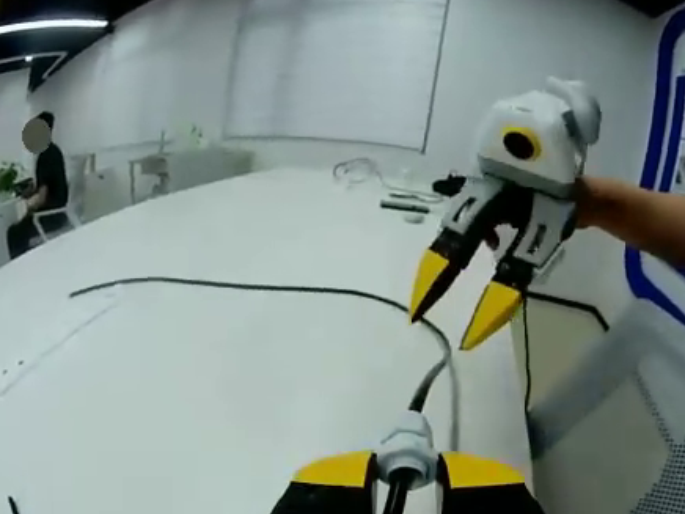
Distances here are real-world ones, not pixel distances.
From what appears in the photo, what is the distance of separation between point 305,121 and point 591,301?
2.66 meters

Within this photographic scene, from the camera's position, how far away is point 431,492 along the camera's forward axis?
0.20 meters

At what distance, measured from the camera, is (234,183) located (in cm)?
147.7

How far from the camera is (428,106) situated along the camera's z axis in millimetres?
2103

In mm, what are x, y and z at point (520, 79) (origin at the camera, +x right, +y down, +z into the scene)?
(1119, -1267, 1797)

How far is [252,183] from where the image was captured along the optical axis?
1471mm

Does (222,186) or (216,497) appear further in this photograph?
(222,186)

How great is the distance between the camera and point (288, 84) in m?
2.35

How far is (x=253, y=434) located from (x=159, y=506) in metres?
0.11

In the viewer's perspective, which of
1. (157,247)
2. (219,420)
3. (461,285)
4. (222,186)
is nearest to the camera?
(219,420)

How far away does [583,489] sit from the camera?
166 millimetres

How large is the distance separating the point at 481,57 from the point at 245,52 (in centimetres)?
184.3

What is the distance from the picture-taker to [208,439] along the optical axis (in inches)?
9.38

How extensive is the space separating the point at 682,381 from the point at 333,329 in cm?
37.6

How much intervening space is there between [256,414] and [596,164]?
8.196 ft

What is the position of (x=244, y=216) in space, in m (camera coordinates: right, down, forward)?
(-0.280, -0.120, 0.914)

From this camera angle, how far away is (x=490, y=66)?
184.4 centimetres

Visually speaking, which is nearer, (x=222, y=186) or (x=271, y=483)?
(x=271, y=483)

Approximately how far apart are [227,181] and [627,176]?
8.405ft

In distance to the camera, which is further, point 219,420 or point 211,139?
point 211,139

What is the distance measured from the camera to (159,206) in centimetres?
104.8

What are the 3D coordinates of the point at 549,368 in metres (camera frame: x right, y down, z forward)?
(1.125, 0.596, 1.495)

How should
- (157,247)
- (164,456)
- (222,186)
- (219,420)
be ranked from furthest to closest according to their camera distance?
(222,186) → (157,247) → (219,420) → (164,456)
